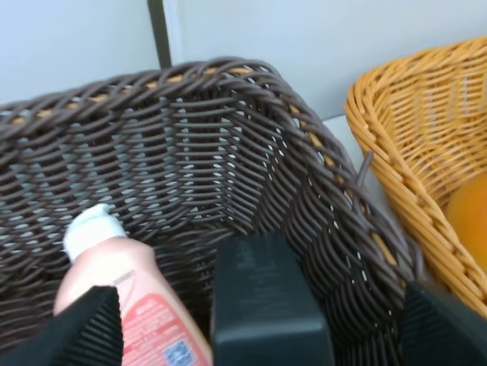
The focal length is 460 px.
In gripper-forward terms, how far away is the small pink bottle seen at (130, 296) from the tips? In cm, please.
=> 6.1
Which side would I find the basket seen at (190, 152) on relative to my fingers, left or right?
=> left
What's the range from the camera to the basket seen at (190, 152)? In cm, please.
=> 23.4
Does the small pink bottle seen at (130, 296) lie on the left-hand or right-hand side of the gripper?
=> left
